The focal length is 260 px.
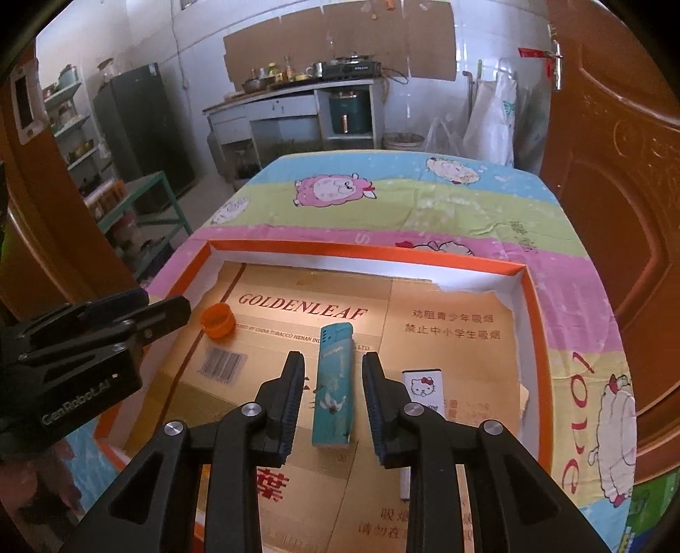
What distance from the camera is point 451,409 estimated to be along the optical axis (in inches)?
5.50

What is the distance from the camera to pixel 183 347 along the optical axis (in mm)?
199

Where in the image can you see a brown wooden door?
[616,169]

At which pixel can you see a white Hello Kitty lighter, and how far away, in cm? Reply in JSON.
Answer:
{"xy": [422, 391], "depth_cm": 13.9}

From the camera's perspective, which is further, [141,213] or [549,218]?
[141,213]

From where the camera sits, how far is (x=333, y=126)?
1.43 meters

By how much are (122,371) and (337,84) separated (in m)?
1.56

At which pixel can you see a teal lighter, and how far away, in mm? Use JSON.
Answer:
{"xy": [334, 385], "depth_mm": 150}

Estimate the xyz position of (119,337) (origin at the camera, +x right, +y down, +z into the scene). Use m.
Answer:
(-0.095, 0.020, 0.085)

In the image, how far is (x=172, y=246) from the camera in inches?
60.65

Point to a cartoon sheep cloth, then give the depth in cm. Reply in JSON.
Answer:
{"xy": [382, 199], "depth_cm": 31.5}

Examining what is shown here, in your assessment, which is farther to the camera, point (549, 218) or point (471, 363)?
point (549, 218)

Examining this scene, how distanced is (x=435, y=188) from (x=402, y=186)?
47 millimetres

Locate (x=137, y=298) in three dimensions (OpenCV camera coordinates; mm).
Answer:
(-143, 5, 151)

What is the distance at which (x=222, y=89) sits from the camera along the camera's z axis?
1.66m

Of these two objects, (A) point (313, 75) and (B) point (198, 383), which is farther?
(A) point (313, 75)

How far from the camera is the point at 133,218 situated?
4.938 ft

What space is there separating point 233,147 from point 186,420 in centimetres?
203.0

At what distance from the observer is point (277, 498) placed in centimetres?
11.8

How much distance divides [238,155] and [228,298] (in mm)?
1941

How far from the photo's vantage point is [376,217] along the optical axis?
11.41 inches
